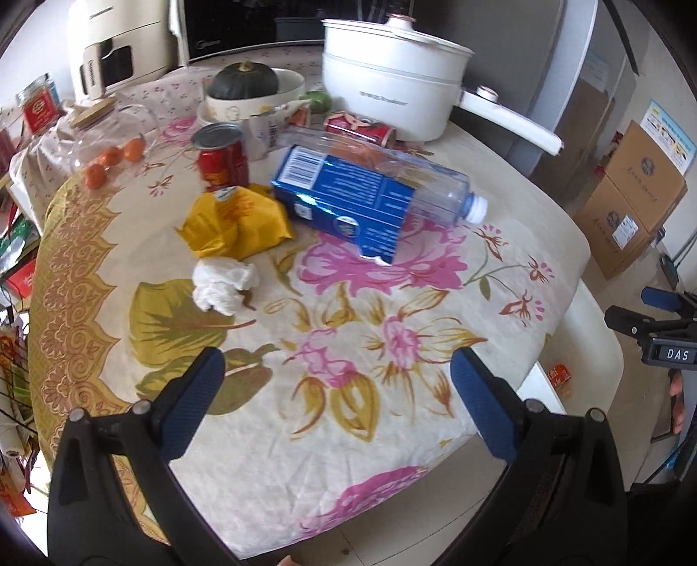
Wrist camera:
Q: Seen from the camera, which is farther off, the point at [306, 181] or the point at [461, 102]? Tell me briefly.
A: The point at [461, 102], by depth.
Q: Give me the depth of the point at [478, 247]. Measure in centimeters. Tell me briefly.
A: Around 26.1 cm.
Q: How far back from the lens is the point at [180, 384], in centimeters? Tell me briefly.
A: Depth: 7.4 cm.
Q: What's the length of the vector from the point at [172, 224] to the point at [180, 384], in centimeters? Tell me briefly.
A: Straight line: 23.4 cm.
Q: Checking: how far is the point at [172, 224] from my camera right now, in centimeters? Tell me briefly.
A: About 24.9 cm.
